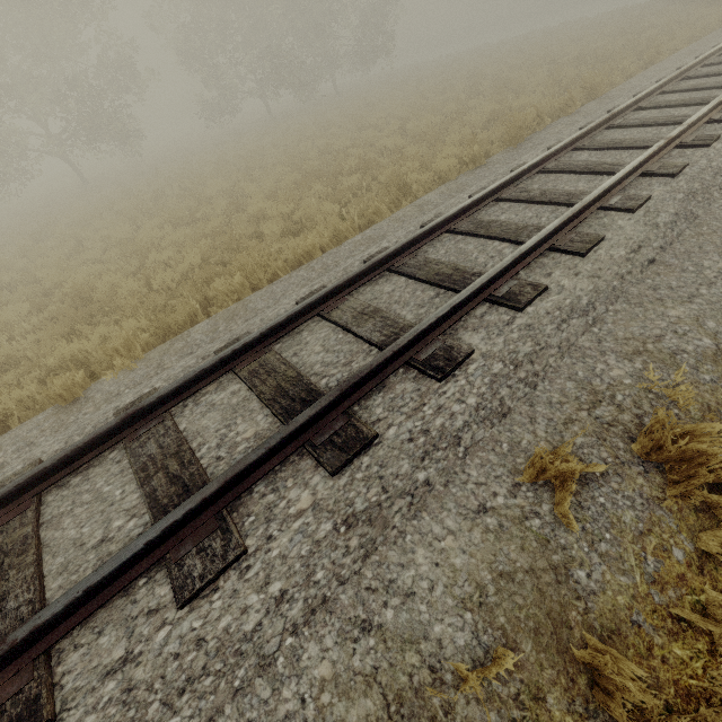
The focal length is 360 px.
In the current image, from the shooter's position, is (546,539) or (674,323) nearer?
(546,539)

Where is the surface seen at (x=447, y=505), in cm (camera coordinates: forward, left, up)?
(250, -60, -100)

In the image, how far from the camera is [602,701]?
1.77 metres

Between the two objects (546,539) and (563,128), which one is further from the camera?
(563,128)

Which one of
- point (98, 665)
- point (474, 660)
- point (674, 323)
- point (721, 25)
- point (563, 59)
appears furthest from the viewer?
point (563, 59)

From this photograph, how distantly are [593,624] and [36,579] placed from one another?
144 inches

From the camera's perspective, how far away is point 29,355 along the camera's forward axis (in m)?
6.54

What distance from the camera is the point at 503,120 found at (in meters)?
9.85

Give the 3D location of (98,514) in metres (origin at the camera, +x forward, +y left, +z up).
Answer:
(2.99, 2.17, -1.27)

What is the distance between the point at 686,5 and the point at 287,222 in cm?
3158

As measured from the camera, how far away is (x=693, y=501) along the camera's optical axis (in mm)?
2219

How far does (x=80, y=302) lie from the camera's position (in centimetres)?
777

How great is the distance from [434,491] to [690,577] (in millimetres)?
1549

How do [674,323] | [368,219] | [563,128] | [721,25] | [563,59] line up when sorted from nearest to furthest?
1. [674,323]
2. [368,219]
3. [563,128]
4. [721,25]
5. [563,59]

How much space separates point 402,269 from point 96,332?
544cm

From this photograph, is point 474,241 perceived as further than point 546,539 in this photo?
Yes

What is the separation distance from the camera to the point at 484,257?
4.61m

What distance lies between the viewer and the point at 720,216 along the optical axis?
170 inches

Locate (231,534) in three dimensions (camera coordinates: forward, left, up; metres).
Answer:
(2.50, 0.90, -1.20)

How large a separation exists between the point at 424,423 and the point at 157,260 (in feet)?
28.6

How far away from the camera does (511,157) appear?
784 centimetres

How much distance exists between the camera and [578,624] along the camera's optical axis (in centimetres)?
195
